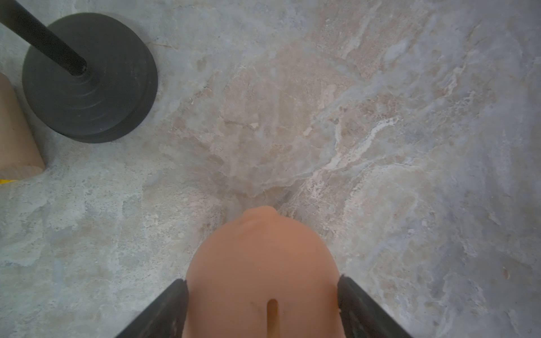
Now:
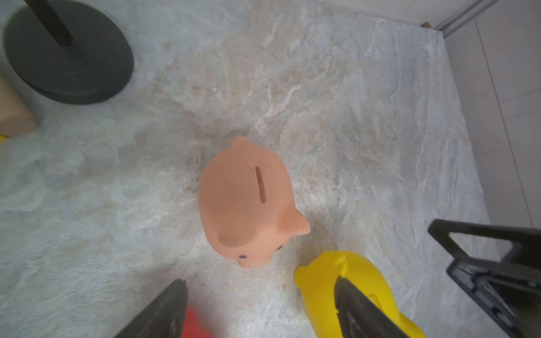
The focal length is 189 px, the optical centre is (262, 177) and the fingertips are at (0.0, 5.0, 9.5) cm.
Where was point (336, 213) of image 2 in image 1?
out of view
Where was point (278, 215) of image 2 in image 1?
out of view
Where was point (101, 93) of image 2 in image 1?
[110, 131]
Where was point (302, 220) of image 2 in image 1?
out of view
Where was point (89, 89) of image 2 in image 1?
[97, 128]
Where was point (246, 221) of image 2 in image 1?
out of view
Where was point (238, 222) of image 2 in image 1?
out of view
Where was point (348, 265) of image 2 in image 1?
out of view
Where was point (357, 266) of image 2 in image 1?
out of view
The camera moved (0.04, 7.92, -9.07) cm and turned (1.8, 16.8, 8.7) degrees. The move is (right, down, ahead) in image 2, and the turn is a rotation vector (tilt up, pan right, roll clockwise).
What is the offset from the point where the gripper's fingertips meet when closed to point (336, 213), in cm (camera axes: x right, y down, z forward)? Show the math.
Match in image 1: out of view, so can't triangulate
Depth by eye ≈ 30.0 cm
Right of the camera ≈ 11.8 cm
Down from the camera ≈ 5.3 cm
Offset = (right, down, depth) − fingertips = (11.8, 5.3, 30.0) − (0.0, 5.0, 9.5) = (11.8, 0.3, 20.5) cm
Would the fingertips close on that exact spot? no
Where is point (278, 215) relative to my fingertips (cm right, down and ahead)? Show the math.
Match in image 1: out of view, so can't triangulate
Depth by eye ≈ 17.0 cm
Right of the camera ≈ 1.5 cm
Down from the camera ≈ 3.2 cm
Offset = (right, down, depth) − fingertips = (1.5, 3.2, 17.0) − (0.0, 5.0, 9.5) = (1.5, -1.8, 7.5) cm
Would the fingertips close on that exact spot? no
